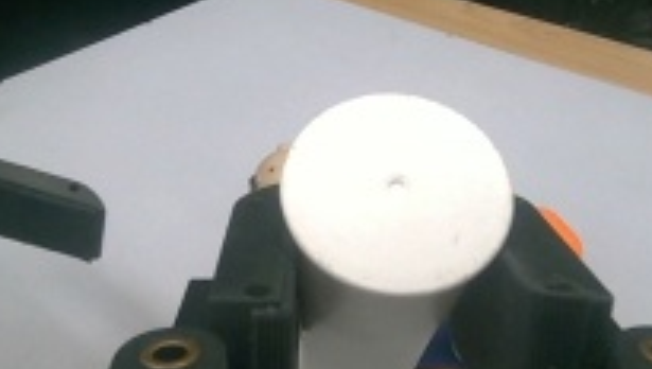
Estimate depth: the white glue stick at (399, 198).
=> 8.1 cm
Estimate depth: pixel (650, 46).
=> 192.4 cm
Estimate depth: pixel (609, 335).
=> 7.3 cm
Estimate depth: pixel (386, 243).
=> 7.9 cm
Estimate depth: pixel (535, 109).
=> 41.2 cm
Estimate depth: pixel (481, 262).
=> 7.8 cm
